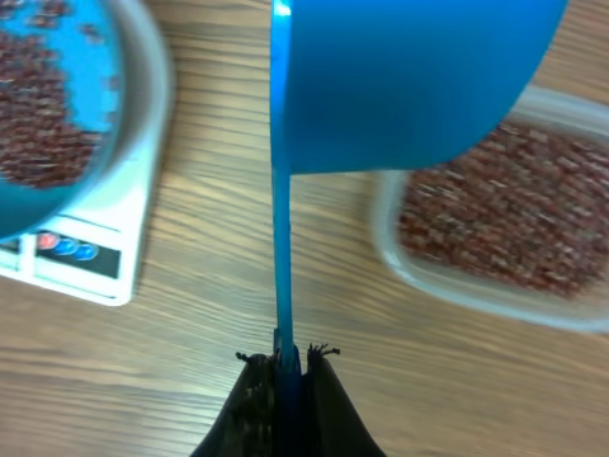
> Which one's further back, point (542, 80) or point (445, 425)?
Point (445, 425)
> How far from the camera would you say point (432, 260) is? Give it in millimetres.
About 250 mm
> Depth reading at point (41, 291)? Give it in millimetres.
About 316 mm
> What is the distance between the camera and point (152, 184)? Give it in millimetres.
About 286 mm
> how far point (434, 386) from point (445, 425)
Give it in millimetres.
About 35 mm
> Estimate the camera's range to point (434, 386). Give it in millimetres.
About 315 mm
